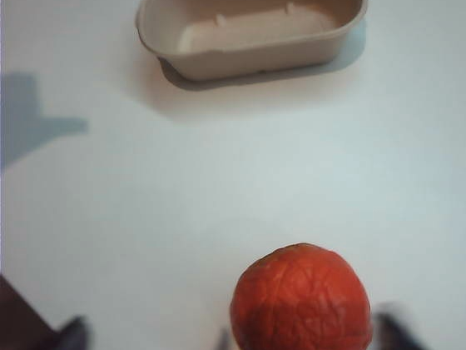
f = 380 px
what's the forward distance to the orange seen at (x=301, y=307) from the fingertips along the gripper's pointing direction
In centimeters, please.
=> 5.4 cm.
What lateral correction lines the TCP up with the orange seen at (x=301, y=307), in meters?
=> Right: 0.022 m.
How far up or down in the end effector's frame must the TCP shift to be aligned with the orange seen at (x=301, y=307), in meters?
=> Down: 0.062 m.
